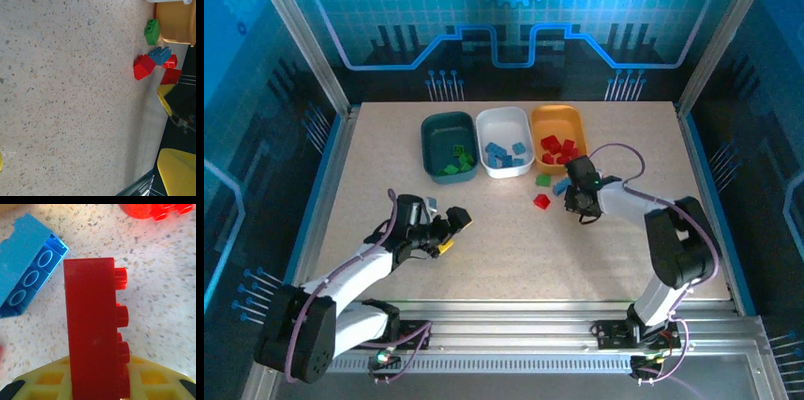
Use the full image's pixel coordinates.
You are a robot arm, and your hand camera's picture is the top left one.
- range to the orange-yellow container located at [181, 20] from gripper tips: 12.3 in
